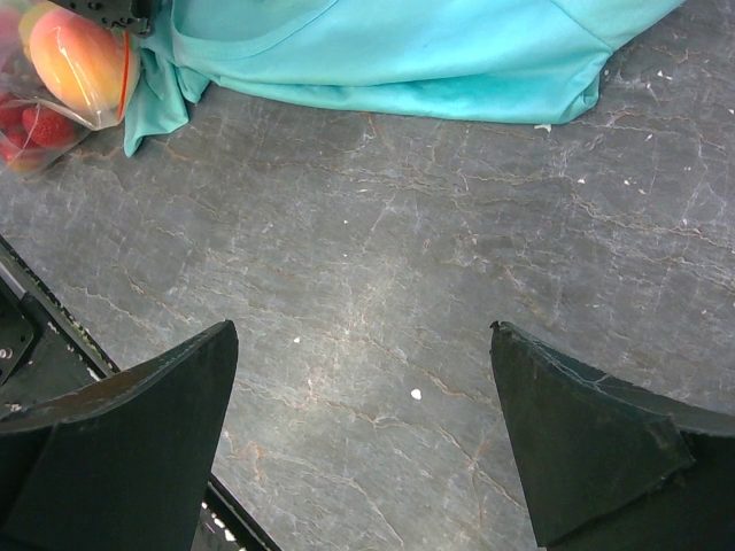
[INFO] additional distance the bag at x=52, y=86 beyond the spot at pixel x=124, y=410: 274 millimetres
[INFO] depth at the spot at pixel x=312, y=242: 347 millimetres
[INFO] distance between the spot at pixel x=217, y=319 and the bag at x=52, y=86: 228 millimetres
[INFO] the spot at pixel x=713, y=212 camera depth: 266 millimetres
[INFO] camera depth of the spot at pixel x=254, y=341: 351 millimetres
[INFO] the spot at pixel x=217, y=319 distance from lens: 364 millimetres
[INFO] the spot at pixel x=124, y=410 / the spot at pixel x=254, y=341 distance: 275 millimetres
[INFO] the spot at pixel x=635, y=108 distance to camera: 289 millimetres
